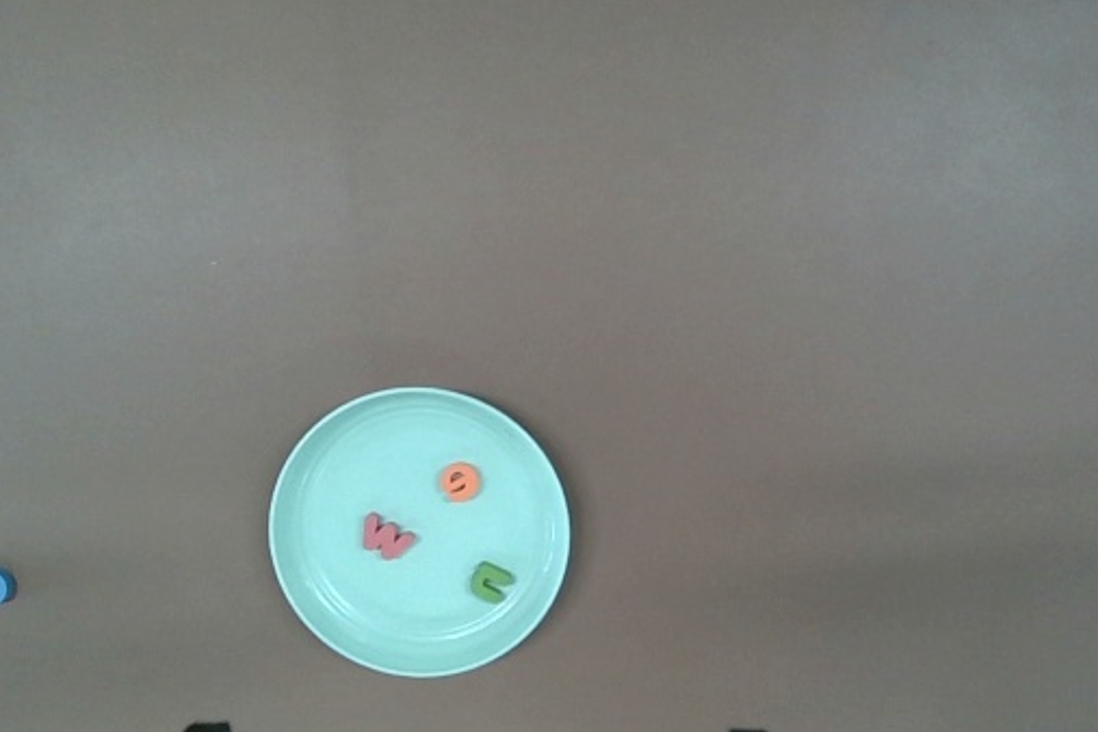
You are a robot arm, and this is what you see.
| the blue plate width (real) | 19.8cm. |
